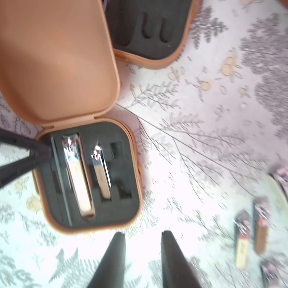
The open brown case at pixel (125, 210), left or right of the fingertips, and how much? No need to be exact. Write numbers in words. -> left: eighteen millimetres
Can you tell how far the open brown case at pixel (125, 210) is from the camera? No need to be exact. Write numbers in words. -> one hundred seventy-seven millimetres
